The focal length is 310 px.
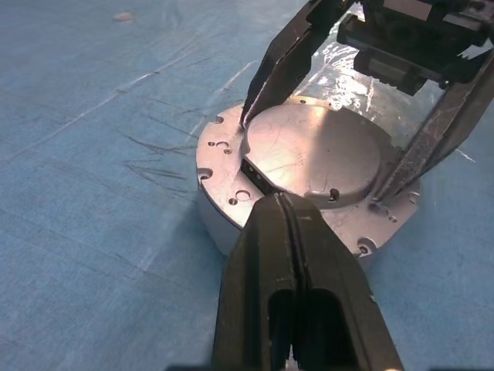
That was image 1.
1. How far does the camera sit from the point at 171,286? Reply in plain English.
I'd say 13.5 cm.
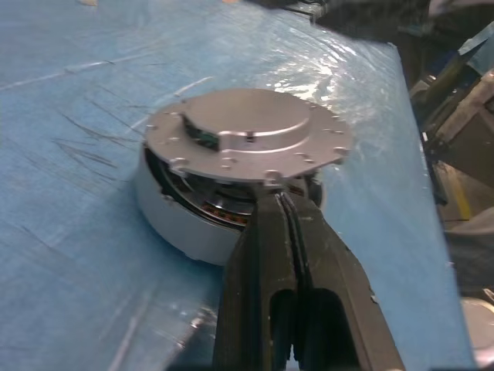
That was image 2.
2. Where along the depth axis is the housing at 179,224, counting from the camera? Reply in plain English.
Approximately 12.0 cm.
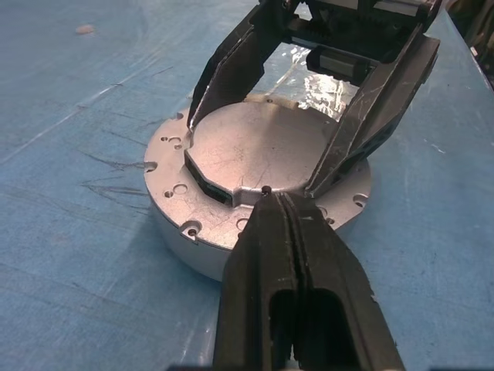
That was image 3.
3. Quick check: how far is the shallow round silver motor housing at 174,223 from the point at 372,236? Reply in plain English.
Looks like 10.3 cm.
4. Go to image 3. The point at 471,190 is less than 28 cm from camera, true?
yes
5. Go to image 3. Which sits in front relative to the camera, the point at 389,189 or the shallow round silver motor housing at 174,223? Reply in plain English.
The shallow round silver motor housing at 174,223 is in front.
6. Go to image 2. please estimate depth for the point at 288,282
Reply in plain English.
6.1 cm, roughly.
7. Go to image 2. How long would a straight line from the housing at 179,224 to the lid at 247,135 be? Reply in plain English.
About 4.5 cm.
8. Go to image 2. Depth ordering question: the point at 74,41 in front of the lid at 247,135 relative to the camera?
no
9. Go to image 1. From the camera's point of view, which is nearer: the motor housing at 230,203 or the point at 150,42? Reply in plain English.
the motor housing at 230,203
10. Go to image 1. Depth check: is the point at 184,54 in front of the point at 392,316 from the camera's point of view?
no
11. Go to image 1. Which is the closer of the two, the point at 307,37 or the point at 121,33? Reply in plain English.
The point at 307,37 is closer to the camera.
